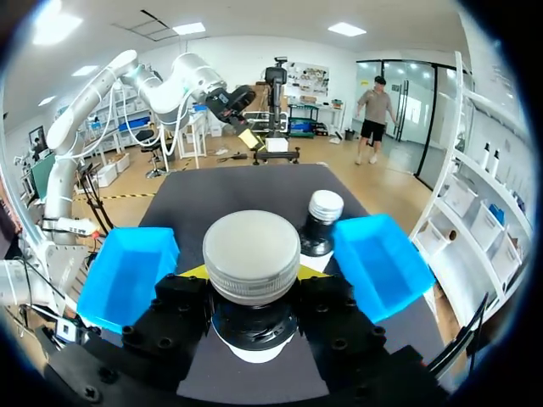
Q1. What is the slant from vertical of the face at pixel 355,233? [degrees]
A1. 7

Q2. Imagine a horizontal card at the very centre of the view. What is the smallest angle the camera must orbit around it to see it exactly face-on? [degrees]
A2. 54

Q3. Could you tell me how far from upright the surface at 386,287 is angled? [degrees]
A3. 88

